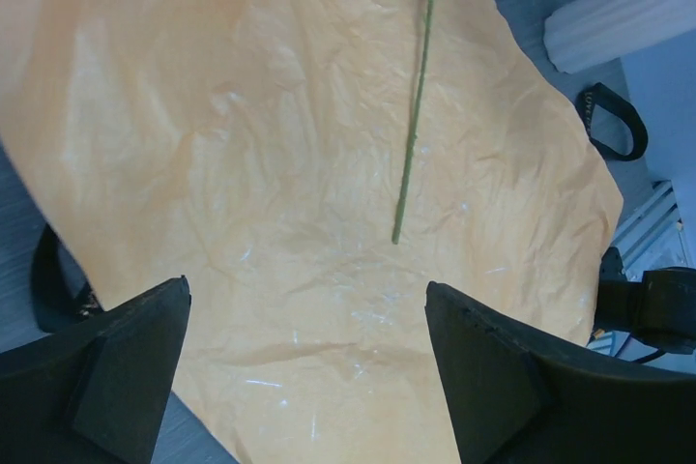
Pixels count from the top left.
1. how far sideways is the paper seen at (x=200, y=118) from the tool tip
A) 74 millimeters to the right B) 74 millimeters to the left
B
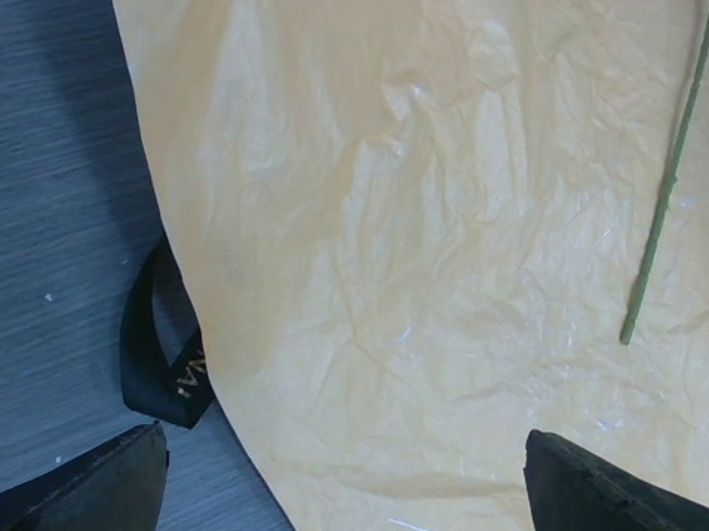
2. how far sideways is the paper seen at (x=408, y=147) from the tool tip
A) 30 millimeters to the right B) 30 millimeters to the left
A
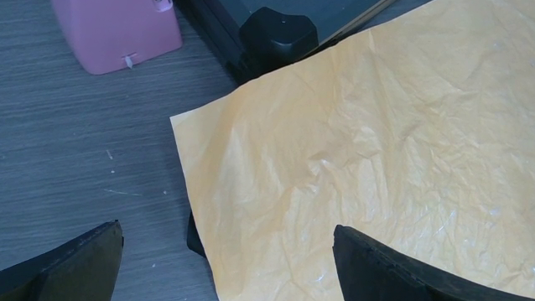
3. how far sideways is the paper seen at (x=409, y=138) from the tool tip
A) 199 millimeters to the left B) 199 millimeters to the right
B
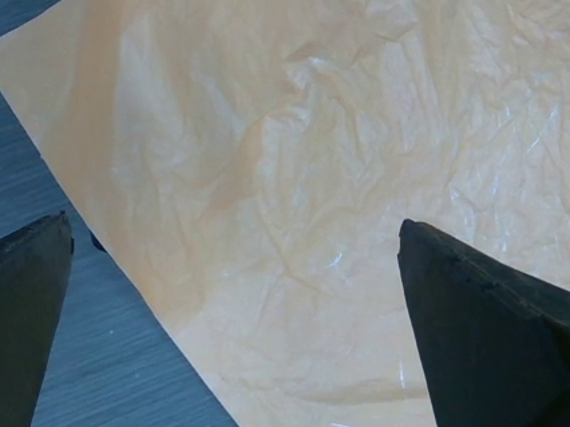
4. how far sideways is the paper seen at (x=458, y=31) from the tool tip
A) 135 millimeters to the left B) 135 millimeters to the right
B
